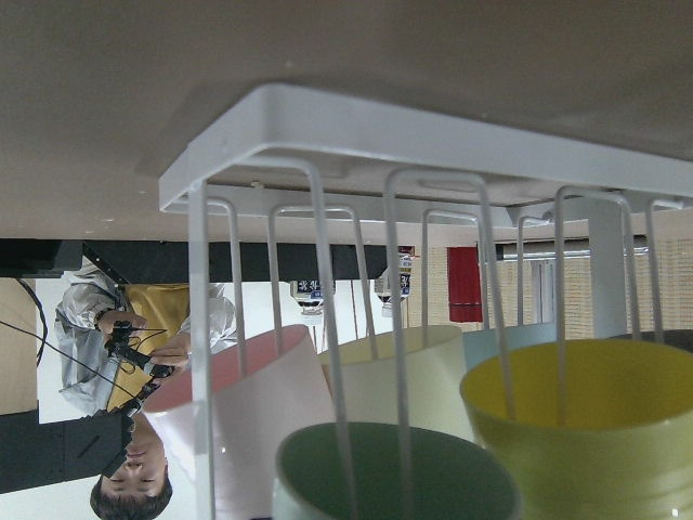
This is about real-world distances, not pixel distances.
the spot at pixel (234,126) / the spot at pixel (452,349) distance ... 14.9 cm
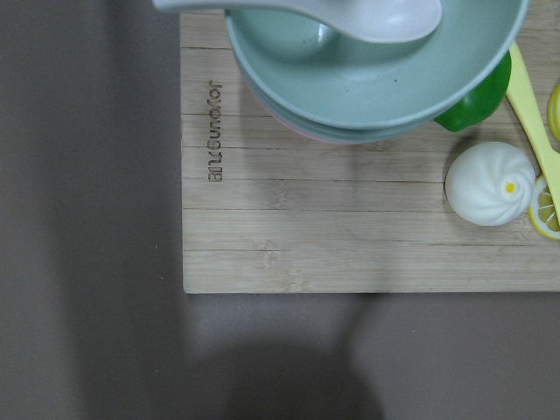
the spot at pixel (542,299) / the spot at pixel (182,279) distance ... 29.8 cm
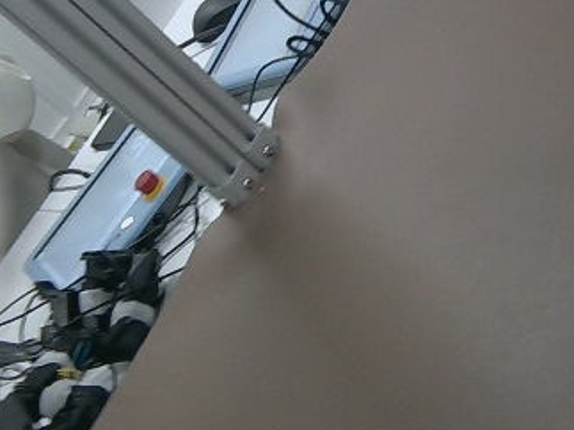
the spot at pixel (507,230) / the spot at pixel (528,55) distance ... 17.1 cm
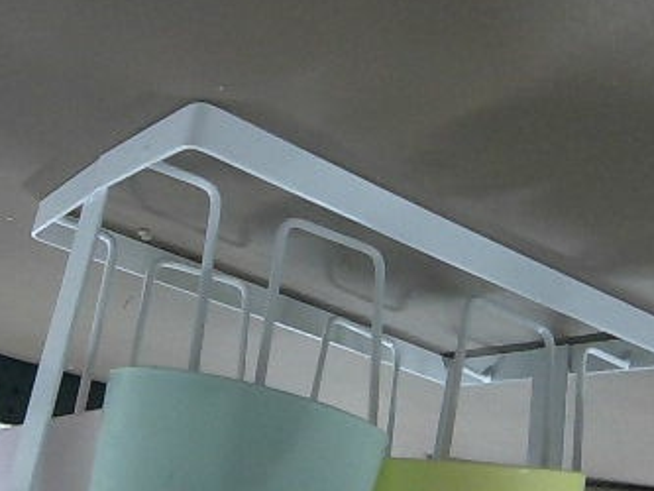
the spot at pixel (24,105) / the spot at pixel (592,442) distance ... 45.8 cm
